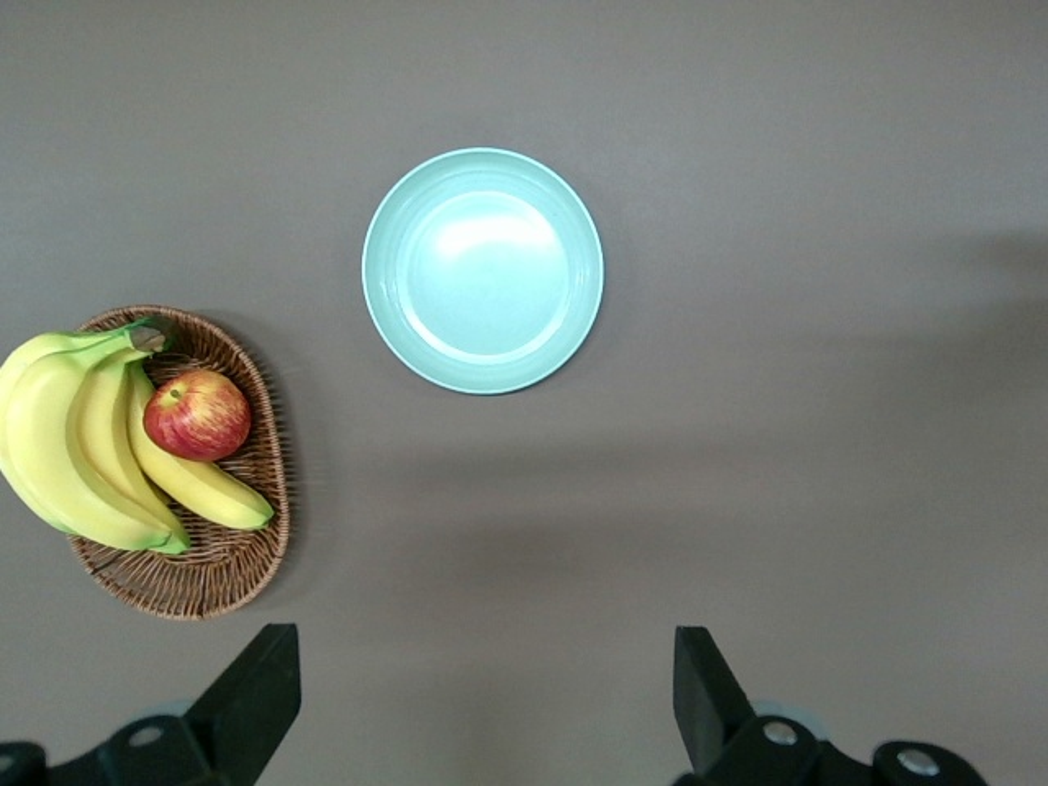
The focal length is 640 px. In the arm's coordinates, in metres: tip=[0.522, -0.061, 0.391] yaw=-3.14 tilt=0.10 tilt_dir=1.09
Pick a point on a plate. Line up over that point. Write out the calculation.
Plate: pixel (483, 271)
Where the gripper would land: (538, 391)
Error right in the picture ~ -0.045 m
Error up in the picture ~ 0.104 m
Picture right, in the arm's axes = (cos(yaw), sin(yaw)) = (cos(-3.14), sin(-3.14)) = (-1.000, -0.002)
Picture up, in the arm's axes = (-sin(yaw), cos(yaw)) = (0.002, -1.000)
Move = error right * picture right + error up * picture up = -0.045 * (-1.000, -0.002) + 0.104 * (0.002, -1.000) = (0.045, -0.104) m
New position = tip + move = (0.522, -0.061) + (0.045, -0.104) = (0.567, -0.165) m
Length of the move = sqrt(0.045**2 + (-0.104)**2) = 0.113 m
Lined up before moving (within 0.02 m)? 0.113 >= 0.02, so no
